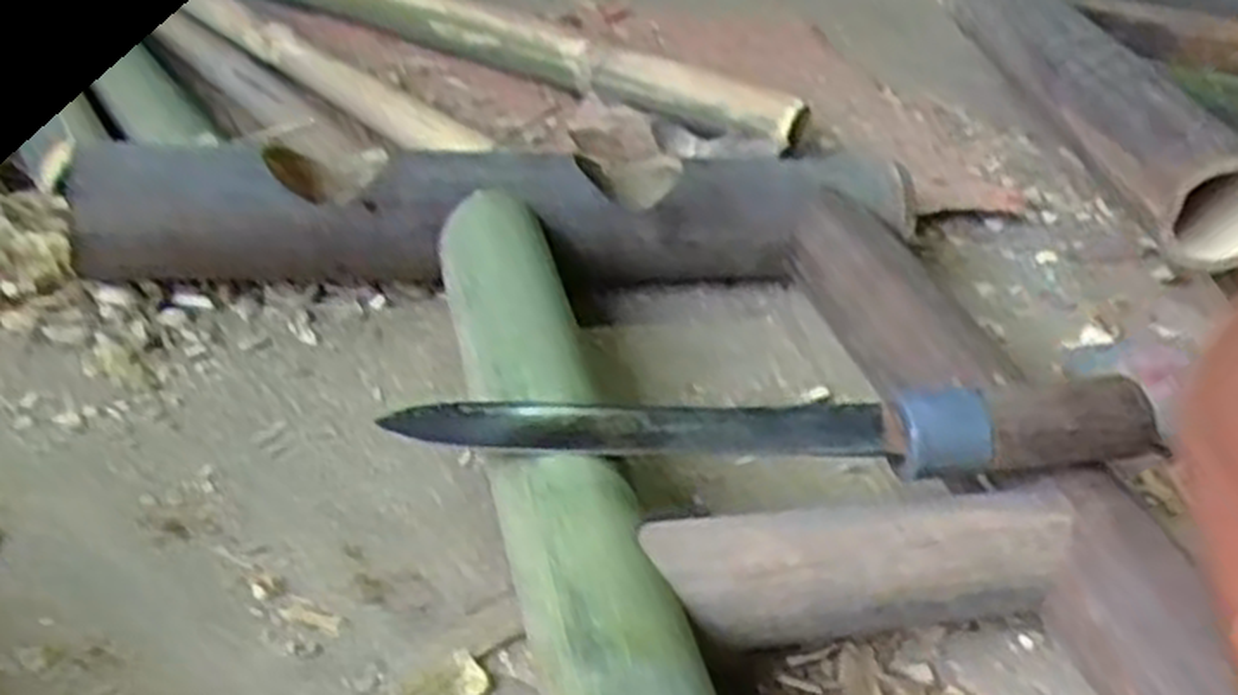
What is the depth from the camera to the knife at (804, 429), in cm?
50.2
